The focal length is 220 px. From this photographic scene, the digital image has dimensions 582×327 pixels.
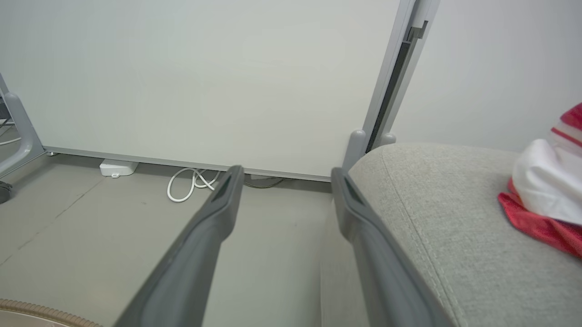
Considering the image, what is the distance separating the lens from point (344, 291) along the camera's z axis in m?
0.239

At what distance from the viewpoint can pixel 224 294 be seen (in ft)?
1.447

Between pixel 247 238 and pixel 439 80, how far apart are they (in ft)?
1.954

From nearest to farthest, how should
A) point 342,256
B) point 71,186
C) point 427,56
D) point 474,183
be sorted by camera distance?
point 474,183, point 342,256, point 427,56, point 71,186

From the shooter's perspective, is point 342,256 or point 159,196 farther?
point 159,196

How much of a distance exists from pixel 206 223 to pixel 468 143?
73.4 cm

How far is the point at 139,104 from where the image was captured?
0.568m

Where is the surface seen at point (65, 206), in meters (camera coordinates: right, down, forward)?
(-0.593, 0.119, 0.568)

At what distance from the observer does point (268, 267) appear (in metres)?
0.499

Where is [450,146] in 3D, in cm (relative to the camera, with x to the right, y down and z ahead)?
(23.5, -2.3, 31.6)

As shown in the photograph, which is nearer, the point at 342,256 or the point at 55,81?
the point at 342,256

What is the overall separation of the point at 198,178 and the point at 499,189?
2.336 feet

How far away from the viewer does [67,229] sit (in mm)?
515

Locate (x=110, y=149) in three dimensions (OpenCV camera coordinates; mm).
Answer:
(-529, -37, 649)

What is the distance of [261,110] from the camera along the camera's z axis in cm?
56.8

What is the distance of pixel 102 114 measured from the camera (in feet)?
1.930

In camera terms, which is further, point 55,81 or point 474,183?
point 55,81

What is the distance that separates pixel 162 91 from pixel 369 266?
24.61 inches

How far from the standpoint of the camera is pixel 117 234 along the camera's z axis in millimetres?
524

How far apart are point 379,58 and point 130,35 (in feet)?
1.828

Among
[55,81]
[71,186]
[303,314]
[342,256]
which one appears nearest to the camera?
[342,256]

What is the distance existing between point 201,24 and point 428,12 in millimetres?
472

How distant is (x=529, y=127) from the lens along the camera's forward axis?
0.550 m
